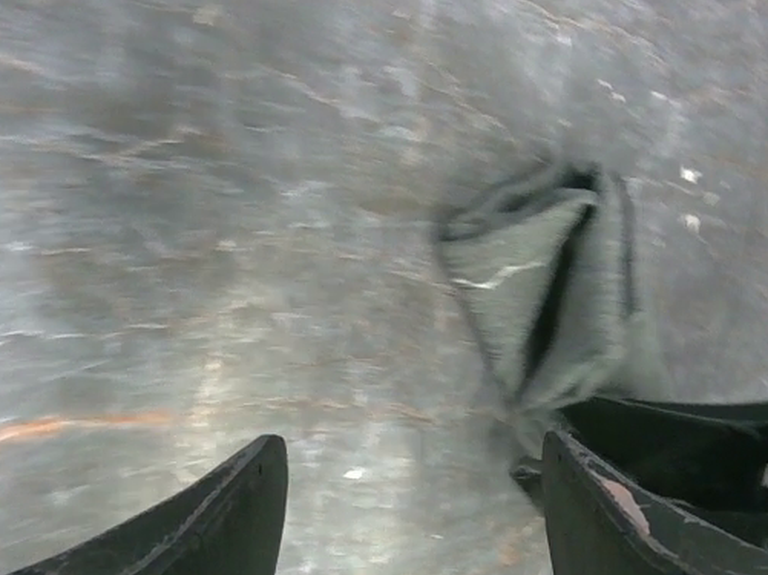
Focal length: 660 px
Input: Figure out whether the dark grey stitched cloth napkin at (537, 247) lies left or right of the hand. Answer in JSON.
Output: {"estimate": "right"}
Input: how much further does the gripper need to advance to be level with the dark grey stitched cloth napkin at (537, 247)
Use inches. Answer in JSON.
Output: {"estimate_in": 5.8}
